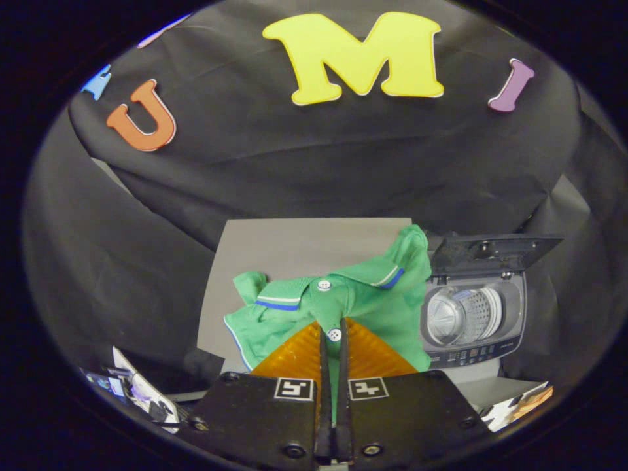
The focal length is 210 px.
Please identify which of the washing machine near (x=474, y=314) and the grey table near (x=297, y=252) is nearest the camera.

the grey table

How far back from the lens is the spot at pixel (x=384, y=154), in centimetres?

58.1 cm

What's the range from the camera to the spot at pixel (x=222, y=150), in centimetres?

56.9 cm

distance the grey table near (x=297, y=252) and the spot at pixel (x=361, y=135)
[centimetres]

41.8 cm

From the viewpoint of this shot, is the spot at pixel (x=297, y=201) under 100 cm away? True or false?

true

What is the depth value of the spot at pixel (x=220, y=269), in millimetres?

362 mm

